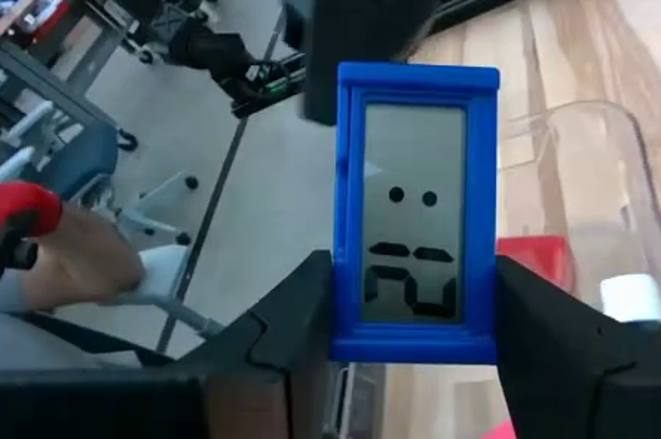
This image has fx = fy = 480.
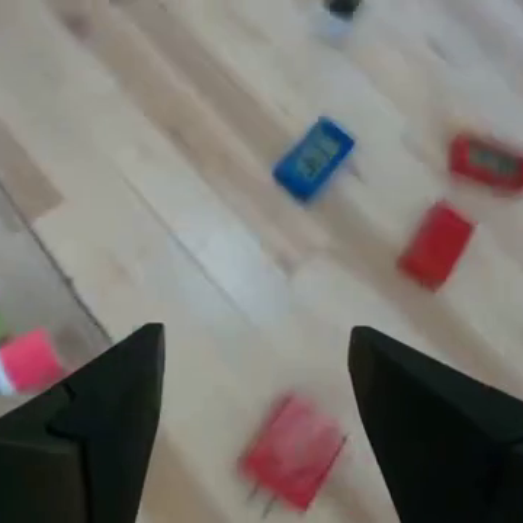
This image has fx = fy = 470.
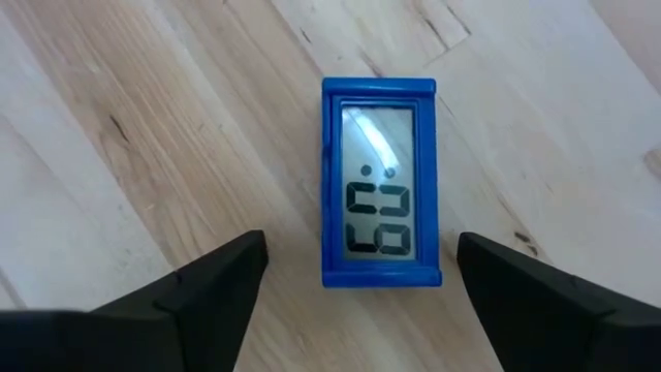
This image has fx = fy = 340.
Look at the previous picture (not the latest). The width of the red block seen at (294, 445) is 1.9 inches.
